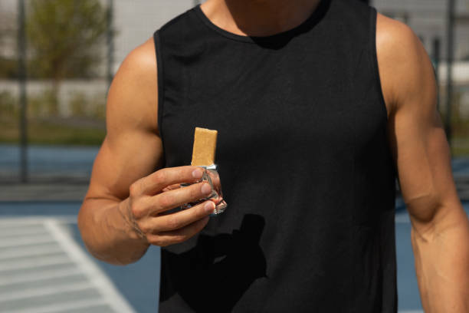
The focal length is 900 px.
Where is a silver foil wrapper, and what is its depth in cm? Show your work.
Pixel: (215, 189)
Endpoints: (209, 165), (211, 215)
Apparent size = sqrt((211 - 209)^2 + (215 - 165)^2) = 50 px
Real size: about 6.8 cm
Distance = focal length * real size / apparent size = 900 * 6.8 / 50 = 122.4 cm
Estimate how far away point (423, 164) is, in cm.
135.1
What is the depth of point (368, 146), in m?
1.315
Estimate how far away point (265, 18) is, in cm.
136.9
